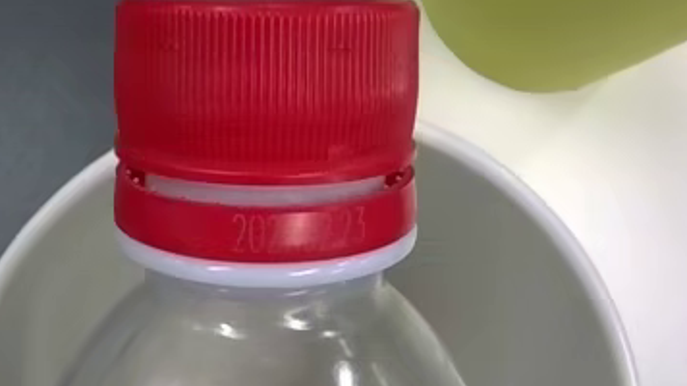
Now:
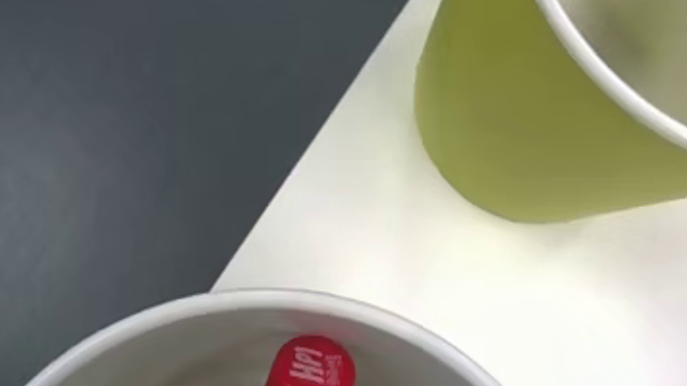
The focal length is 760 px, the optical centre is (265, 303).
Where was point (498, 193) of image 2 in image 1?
[507, 54]
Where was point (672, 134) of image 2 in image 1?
out of view
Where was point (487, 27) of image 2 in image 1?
out of view
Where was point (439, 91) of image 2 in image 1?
out of view
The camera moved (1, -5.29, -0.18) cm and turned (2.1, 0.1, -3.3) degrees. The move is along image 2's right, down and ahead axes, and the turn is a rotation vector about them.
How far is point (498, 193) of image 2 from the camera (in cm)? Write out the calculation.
In image 1: (507, 54)
Lens distortion: small
Without the rotation = (507, 54) rotated by (-2.1, -0.1, 3.3) degrees = (516, 99)
Parallax in y = 99 - 193 = -94 px
Pixels from centre = 99 - 303 = -204 px
Depth = (focal length * move down - pixels from centre * move ahead) / parallax = (760 * (-5.29) - (-204) * (-0.18)) / (-94) = (-4020.4 - 36.72) / (-94) = -4057.12 / (-94) = 43.2 cm
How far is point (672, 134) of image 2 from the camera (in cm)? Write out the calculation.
In image 1: out of view, so can't triangulate
Depth by eye ~ 24.2 cm
